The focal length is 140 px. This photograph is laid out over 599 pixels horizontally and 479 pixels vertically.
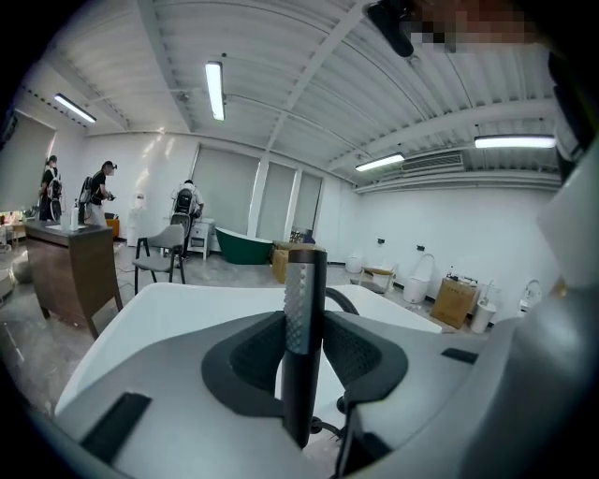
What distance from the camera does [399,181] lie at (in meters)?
2.805

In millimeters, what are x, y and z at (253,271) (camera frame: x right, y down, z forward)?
(-898, 572, 2539)

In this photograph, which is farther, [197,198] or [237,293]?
[197,198]

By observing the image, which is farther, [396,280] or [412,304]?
[396,280]

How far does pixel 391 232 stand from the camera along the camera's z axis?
3374 millimetres

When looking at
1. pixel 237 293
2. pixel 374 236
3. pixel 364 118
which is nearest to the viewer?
pixel 237 293

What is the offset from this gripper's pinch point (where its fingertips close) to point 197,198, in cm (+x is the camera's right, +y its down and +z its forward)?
(-181.9, -79.1, 198.0)

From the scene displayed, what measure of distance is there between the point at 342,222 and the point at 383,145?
252.1cm

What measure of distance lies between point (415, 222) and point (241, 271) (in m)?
3.917

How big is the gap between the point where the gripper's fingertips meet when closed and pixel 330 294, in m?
0.205

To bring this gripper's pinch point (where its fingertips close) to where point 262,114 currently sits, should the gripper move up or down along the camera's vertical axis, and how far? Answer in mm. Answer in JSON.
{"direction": "up", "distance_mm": 2317}

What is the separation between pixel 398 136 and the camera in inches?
68.47

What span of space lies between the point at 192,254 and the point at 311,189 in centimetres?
339.5

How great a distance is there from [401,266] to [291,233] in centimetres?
292.4

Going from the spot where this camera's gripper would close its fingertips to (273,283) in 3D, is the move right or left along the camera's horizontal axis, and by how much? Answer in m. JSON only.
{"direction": "left", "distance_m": 0.452}

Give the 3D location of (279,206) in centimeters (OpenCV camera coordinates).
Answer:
(-57.4, -91.0, 361.2)

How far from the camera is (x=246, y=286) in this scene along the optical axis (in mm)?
1913

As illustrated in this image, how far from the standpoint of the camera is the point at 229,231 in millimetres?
3093

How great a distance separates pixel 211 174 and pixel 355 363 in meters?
3.848

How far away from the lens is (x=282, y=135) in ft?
8.561

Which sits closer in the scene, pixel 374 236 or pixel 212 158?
pixel 212 158

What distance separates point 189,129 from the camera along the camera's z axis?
6.837 feet

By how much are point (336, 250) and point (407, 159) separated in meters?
3.049

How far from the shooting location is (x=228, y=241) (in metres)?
2.538

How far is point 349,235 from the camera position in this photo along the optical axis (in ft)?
14.630

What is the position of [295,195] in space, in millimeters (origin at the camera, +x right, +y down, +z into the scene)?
(-163, -1228, 3665)

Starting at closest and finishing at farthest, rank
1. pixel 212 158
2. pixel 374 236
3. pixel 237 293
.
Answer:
pixel 237 293, pixel 212 158, pixel 374 236
